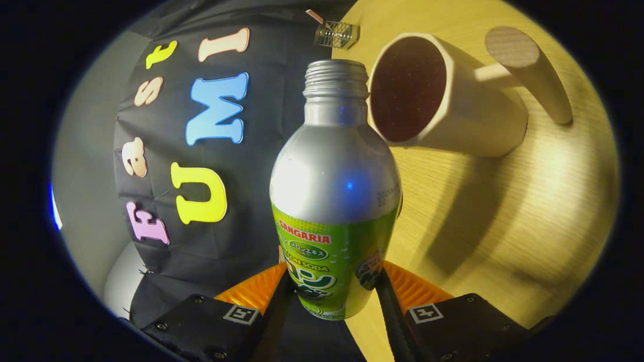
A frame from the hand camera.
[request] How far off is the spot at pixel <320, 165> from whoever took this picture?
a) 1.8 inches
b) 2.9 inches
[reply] b
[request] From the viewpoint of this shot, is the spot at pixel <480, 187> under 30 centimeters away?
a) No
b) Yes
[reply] b
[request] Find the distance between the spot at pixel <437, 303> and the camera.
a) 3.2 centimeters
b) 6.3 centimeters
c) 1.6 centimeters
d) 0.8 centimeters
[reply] b
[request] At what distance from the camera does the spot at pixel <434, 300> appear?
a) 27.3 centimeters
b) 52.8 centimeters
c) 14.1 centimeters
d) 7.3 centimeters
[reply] d
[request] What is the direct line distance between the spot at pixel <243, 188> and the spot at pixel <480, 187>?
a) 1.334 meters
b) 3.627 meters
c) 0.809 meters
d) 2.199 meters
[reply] c
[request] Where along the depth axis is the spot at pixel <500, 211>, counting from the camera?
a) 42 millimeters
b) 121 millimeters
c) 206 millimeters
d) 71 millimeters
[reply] b
